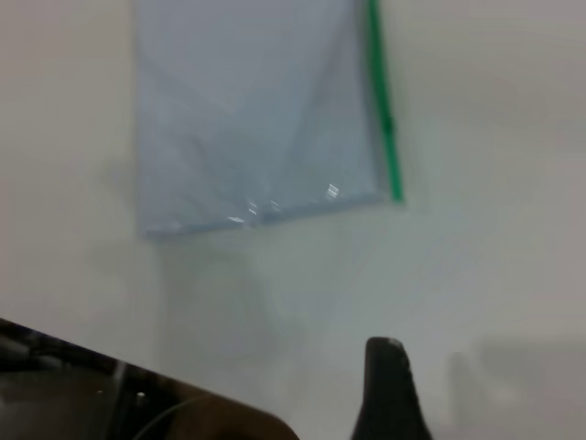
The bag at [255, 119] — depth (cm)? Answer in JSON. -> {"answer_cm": 48.5}
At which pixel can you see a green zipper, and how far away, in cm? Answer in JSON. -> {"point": [380, 102], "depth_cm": 45.8}
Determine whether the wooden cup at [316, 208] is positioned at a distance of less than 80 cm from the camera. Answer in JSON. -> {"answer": null}
